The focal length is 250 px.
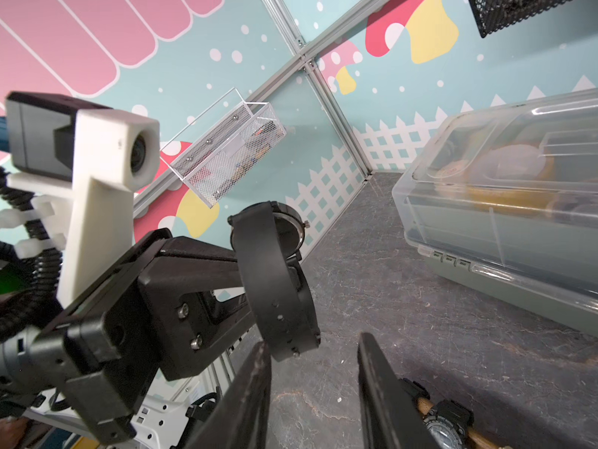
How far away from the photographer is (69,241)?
12.5cm

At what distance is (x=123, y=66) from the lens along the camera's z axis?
1.865ft

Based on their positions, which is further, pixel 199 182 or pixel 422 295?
pixel 199 182

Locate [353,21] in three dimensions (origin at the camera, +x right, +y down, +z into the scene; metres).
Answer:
(0.125, -0.431, 0.554)

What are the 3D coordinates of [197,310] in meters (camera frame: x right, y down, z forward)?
(-0.059, 0.047, 0.151)

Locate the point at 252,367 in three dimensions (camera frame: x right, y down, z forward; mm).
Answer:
(-15, 43, 84)

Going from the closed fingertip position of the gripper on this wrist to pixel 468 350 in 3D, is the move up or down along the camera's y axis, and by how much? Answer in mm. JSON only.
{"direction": "down", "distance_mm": 132}

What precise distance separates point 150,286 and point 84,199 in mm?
49

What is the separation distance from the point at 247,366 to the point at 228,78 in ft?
2.422

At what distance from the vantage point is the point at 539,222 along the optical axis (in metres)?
0.251

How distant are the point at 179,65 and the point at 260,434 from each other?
738 mm

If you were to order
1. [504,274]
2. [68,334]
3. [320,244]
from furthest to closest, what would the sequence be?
[320,244], [504,274], [68,334]

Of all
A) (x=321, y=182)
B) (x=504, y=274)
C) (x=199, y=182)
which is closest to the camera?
(x=504, y=274)

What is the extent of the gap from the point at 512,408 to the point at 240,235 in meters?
0.415

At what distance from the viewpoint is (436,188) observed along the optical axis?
342 millimetres

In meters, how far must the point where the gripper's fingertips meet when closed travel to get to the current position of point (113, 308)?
0.092

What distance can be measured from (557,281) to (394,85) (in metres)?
0.533

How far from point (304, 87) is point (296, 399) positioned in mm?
776

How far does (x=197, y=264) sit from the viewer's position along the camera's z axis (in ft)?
0.476

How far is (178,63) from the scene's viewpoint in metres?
0.616

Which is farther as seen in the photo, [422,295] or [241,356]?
[241,356]

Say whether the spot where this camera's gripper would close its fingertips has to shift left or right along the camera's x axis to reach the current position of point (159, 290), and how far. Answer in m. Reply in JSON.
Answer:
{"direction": "left", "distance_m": 0.076}

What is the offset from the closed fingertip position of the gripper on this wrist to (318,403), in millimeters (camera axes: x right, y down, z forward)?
(33, 258, 372)

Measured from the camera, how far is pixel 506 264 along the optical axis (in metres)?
0.313

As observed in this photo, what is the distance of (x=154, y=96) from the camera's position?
605 millimetres

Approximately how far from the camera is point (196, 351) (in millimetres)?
150

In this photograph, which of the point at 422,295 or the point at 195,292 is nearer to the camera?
the point at 195,292
